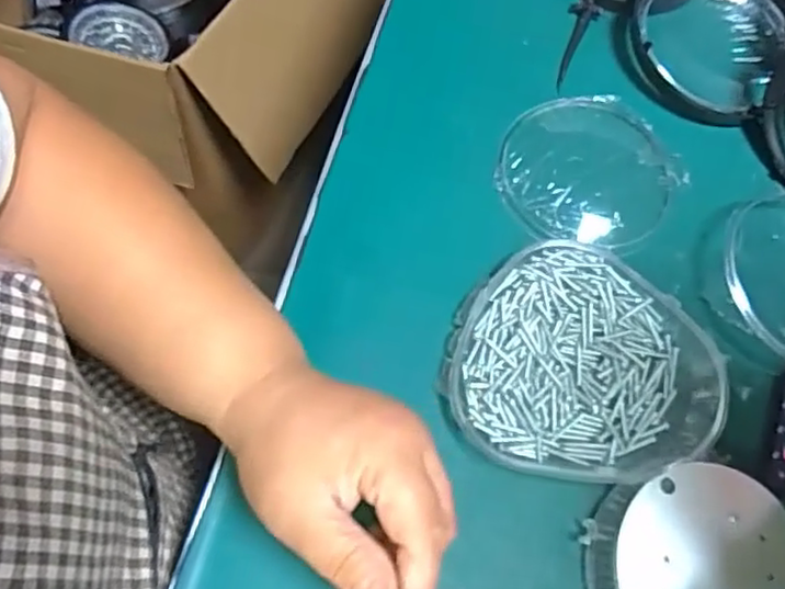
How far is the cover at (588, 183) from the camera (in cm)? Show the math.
Endpoints: (494, 178), (683, 178)
Actual size: about 13.0 cm
Size in pixels = 683 - 494 = 189 px
Focal length: about 720 px
Depth = focal length * actual size / size in pixels = 720 * 13.0 / 189 = 49.5 cm
